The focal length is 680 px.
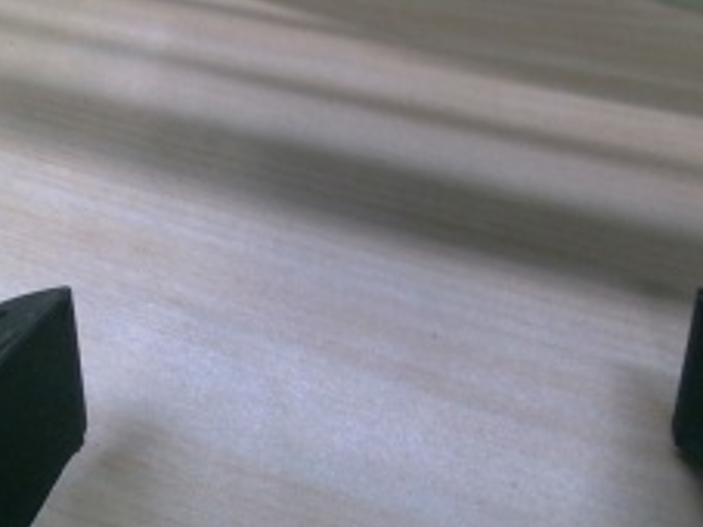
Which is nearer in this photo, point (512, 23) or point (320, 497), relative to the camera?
point (320, 497)

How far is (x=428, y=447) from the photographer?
0.105 m

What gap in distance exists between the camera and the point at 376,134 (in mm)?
136

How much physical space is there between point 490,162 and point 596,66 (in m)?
0.034

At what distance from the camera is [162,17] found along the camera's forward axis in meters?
0.154

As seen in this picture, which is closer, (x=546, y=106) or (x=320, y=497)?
(x=320, y=497)

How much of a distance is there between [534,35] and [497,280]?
0.061 m

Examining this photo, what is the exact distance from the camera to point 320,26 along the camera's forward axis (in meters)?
0.151

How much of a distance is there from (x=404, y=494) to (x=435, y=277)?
1.49 inches

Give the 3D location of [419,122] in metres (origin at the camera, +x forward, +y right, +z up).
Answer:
(0.137, 0.014, 0.028)

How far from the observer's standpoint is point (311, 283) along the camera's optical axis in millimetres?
120

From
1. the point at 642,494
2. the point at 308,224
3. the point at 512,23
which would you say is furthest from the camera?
the point at 512,23

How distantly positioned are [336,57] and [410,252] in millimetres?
51

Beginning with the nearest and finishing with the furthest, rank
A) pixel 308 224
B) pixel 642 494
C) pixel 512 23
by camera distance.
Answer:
pixel 642 494 → pixel 308 224 → pixel 512 23

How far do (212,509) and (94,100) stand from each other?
90 mm

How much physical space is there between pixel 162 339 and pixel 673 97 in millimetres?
111

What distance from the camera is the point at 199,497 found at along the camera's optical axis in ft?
0.335

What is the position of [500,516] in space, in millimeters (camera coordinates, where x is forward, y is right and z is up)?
(100, 22, -37)

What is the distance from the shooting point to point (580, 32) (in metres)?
0.148

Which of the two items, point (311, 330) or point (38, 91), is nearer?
point (311, 330)

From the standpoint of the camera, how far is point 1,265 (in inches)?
4.83

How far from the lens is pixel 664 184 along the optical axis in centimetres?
12.9

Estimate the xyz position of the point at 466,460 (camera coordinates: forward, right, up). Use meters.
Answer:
(0.104, 0.018, -0.030)
